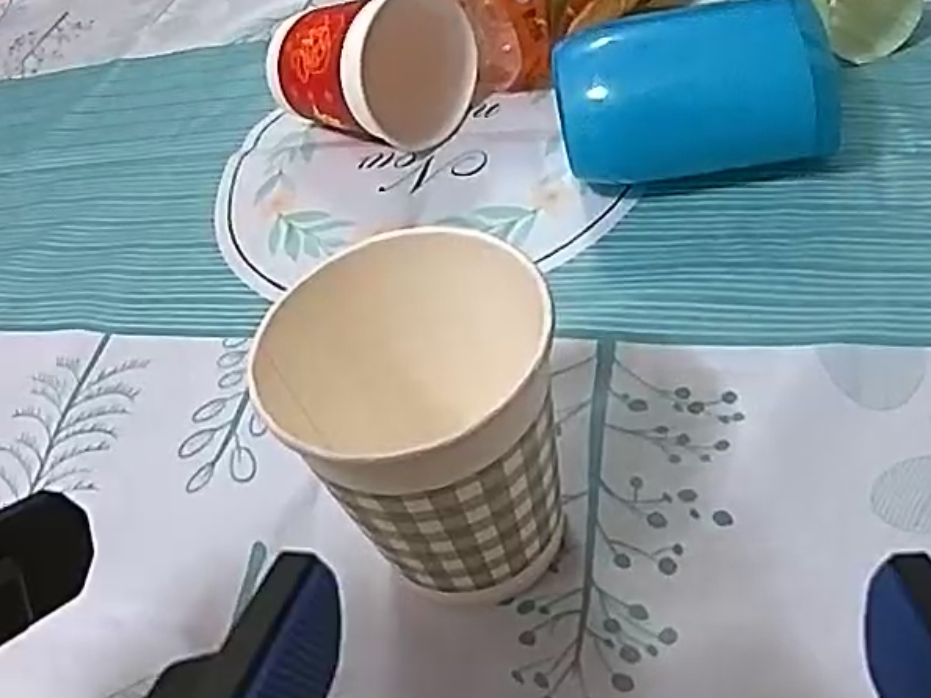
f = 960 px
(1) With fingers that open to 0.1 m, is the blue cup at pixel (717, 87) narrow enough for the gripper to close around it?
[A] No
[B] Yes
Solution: B
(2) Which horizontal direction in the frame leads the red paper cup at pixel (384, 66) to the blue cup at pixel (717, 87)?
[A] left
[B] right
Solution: B
